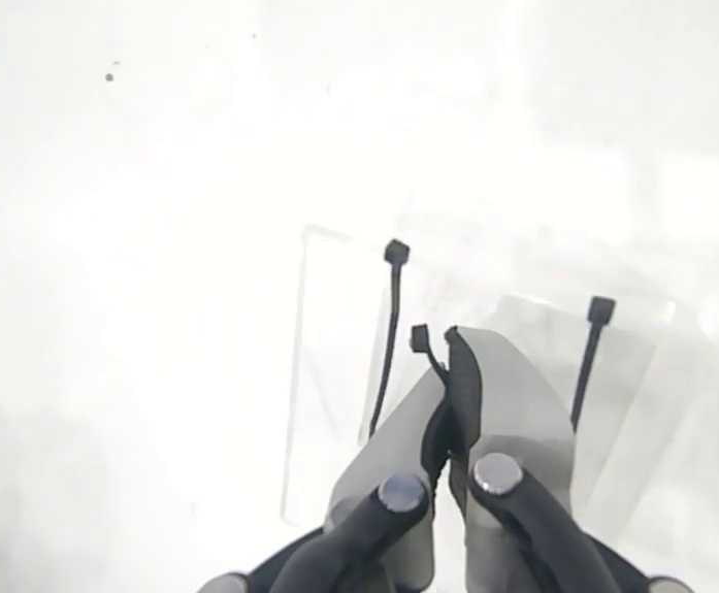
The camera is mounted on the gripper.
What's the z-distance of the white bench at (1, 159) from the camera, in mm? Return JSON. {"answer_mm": 229}
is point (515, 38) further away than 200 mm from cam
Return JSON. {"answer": false}
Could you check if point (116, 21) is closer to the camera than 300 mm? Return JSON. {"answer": true}
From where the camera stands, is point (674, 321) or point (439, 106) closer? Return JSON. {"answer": "point (674, 321)"}
